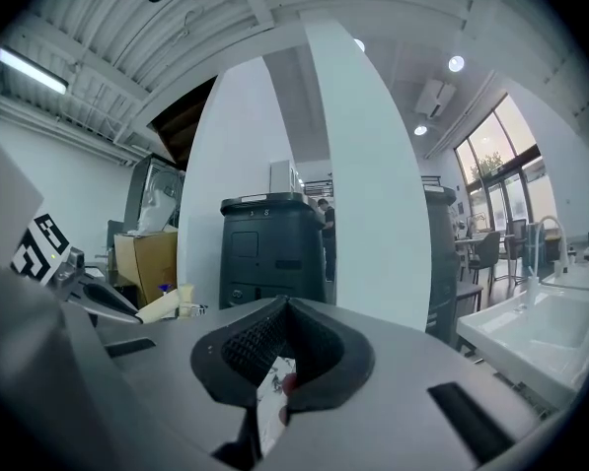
Question: For point (307, 186) and point (162, 195), whose distance to the camera is larger?
Answer: point (307, 186)

Question: Which is further off, point (229, 245) or point (345, 277)?
Answer: point (229, 245)

Question: In the actual world, point (246, 298) is how far from point (375, 315), in centimeters?
Answer: around 60 centimetres

Question: How far into the scene is point (341, 111), counting from the camera, in centimeters?
Answer: around 32 centimetres

Question: Point (375, 315) — depth, in centimeters?
Answer: around 28 centimetres

Question: What is the true 3D distance from point (307, 186) to point (341, 111), in centimeters?
Answer: around 560 centimetres

Question: depth from camera for point (246, 298)
Use centimeters.
Answer: around 69 centimetres

Question: Report the point-to-point distance between point (162, 195) and point (345, 277). Use centimeters.
Answer: around 185 centimetres

